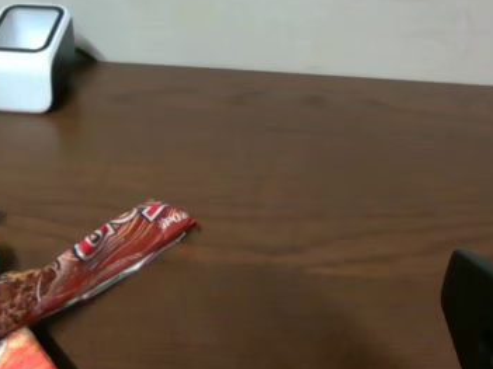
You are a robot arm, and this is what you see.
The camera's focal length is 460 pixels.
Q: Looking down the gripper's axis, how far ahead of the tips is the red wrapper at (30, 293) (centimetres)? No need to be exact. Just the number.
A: 12
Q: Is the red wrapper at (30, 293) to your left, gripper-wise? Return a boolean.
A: True
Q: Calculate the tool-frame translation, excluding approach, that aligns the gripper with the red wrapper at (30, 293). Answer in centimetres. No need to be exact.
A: left 10, then down 11
